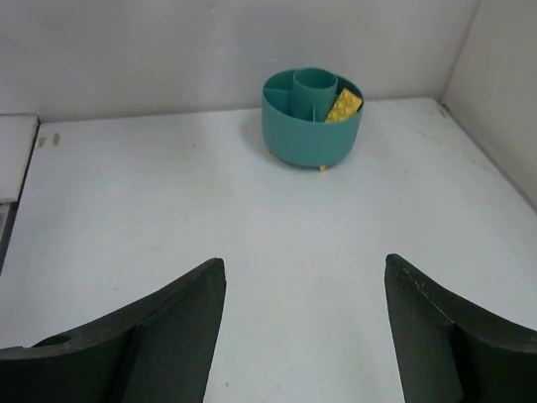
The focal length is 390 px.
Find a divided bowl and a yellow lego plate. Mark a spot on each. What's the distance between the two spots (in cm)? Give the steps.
Divided bowl: pixel (297, 146), depth: about 54.5 cm
Yellow lego plate: pixel (345, 106), depth: about 54.2 cm
Offset across the image: about 8.6 cm
Depth offset = 54.5 - 54.2 = 0.3 cm
Straight-line distance = sqrt(offset across the image^2 + depth offset^2) = sqrt(8.6^2 + 0.3^2) = 8.6 cm
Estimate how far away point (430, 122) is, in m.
0.73
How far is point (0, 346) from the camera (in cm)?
36.7
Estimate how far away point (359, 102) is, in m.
0.53
